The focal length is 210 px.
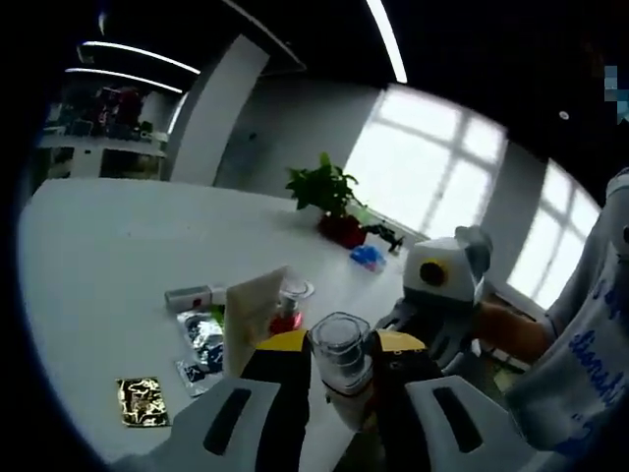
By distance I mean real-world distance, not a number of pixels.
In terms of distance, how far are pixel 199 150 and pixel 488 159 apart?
11.183ft

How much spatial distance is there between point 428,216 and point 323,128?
5.404ft

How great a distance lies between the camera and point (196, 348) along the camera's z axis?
208 millimetres

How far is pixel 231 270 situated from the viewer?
42.4 cm

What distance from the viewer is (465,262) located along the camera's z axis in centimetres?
14.6

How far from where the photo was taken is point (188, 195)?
0.730 m

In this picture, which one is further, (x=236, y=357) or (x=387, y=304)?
(x=387, y=304)

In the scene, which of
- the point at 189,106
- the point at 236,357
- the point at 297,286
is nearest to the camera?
the point at 236,357

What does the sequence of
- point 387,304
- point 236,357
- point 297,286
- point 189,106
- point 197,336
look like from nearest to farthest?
point 236,357 < point 297,286 < point 197,336 < point 387,304 < point 189,106

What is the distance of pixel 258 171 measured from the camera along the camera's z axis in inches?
105.85

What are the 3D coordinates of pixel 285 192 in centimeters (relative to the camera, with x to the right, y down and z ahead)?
(-64.0, -65.2, 259.4)

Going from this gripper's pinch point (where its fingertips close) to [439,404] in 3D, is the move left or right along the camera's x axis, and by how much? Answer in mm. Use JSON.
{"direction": "right", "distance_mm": 35}

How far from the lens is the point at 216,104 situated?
1.780 m

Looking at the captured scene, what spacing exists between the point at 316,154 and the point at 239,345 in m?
2.556

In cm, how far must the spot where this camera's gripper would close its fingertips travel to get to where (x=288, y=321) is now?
6.8

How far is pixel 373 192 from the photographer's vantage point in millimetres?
2254

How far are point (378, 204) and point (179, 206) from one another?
1.988m

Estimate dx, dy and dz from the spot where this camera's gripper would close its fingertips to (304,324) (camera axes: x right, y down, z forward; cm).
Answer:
(-5.6, 10.6, 24.8)

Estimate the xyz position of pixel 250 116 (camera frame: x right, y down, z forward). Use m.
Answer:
(-1.336, -1.982, 2.646)

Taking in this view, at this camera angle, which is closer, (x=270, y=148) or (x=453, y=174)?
(x=453, y=174)

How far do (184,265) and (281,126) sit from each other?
2.747m

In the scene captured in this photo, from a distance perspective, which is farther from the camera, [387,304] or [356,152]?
[356,152]

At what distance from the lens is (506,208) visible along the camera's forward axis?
1.650 metres

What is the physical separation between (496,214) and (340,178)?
1.821m

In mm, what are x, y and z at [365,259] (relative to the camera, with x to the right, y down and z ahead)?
(122, 67, 840)

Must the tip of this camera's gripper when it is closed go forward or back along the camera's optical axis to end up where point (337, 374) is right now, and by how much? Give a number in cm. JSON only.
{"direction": "back", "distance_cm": 2.6}

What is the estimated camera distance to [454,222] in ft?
6.491
